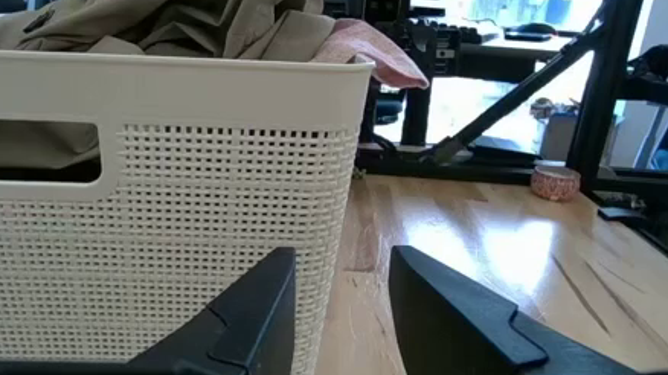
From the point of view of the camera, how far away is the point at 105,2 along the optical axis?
0.954 feet

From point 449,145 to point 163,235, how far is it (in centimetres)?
78.3

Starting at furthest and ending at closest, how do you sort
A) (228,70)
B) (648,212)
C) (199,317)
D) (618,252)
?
(648,212) > (618,252) > (228,70) > (199,317)

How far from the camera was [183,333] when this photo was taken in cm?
6.5

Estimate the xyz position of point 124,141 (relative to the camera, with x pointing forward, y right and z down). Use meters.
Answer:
(0.190, -0.084, -0.019)

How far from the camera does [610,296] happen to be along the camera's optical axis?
21.52 inches

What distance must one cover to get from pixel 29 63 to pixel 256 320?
15.4 cm

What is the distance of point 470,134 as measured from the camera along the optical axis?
3.067ft

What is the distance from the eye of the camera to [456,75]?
1213 millimetres

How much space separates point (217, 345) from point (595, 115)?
0.905 metres

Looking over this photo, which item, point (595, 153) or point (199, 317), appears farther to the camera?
point (595, 153)

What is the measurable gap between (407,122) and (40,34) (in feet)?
2.799

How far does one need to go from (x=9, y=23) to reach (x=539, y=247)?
62.3 centimetres

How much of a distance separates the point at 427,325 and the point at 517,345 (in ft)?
0.067

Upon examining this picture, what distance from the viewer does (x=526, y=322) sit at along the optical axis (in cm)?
7.2

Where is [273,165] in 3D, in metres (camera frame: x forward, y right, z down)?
(0.205, -0.026, -0.009)

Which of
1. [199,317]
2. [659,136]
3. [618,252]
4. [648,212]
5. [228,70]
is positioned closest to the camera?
[199,317]

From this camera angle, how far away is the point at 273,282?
0.083m

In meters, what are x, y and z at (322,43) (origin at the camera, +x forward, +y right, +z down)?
(0.292, -0.008, -0.085)

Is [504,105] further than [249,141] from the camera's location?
Yes

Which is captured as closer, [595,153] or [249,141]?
[249,141]

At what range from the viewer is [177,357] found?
0.192ft

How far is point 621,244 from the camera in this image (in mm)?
677
